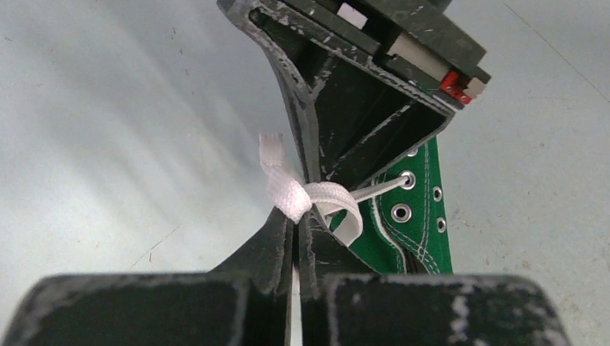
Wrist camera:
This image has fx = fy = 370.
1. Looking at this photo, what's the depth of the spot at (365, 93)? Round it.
Close to 6 inches.
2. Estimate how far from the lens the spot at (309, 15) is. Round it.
The camera is 4 inches from the spot at (309, 15).
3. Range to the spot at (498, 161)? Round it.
The camera is 10 inches from the spot at (498, 161).
